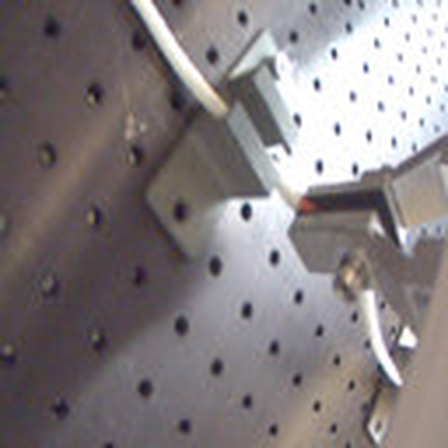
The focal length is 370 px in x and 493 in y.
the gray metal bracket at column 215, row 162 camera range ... 0.15 metres
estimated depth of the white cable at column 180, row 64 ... 0.14 metres
